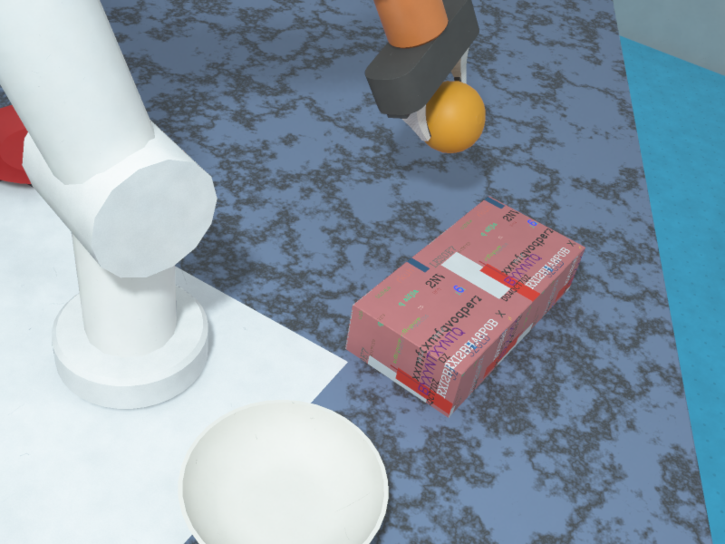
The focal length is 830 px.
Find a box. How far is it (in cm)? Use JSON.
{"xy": [462, 303], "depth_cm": 70.5}
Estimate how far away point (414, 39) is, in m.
0.701
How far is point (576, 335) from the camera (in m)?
0.774
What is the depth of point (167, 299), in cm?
62.9
